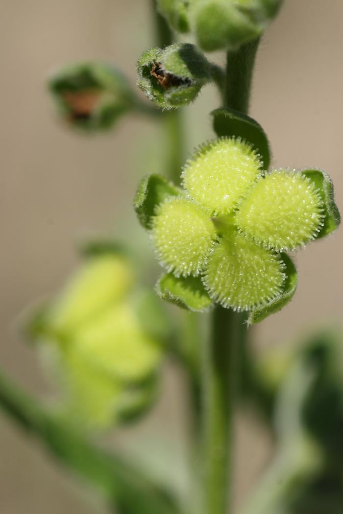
From the image, the width of the green seed pod seen at column 101, row 343 is estimated at 0.01 m.
